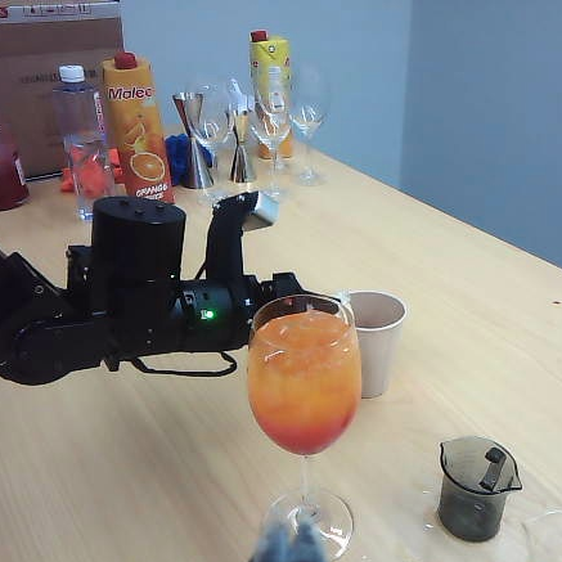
The distance from the camera to the goblet comes out to 35.9 centimeters.
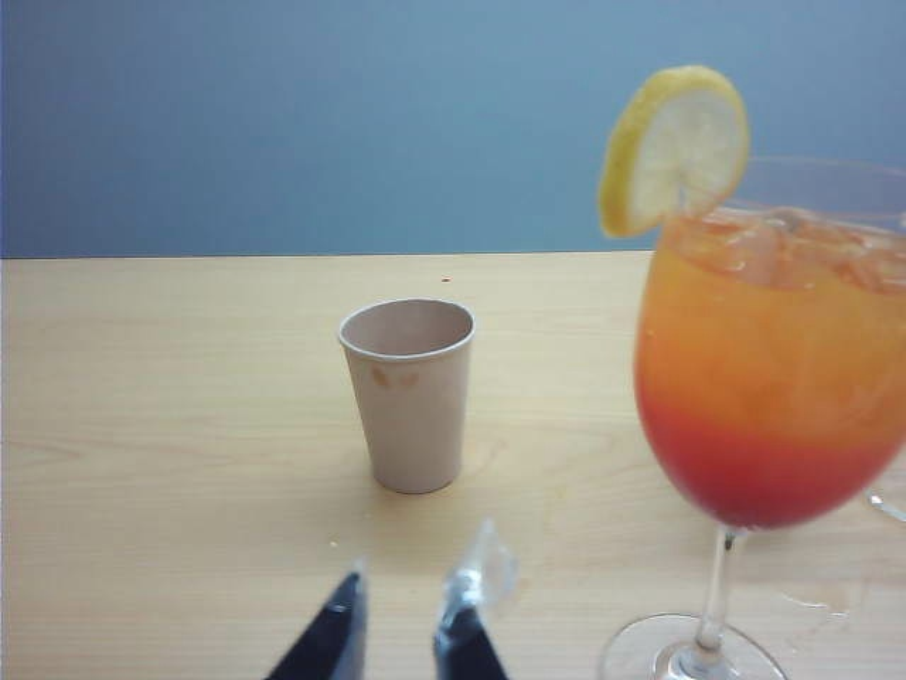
The distance from the camera to the thin yellow lemon slice comes out to 16.9 centimeters.
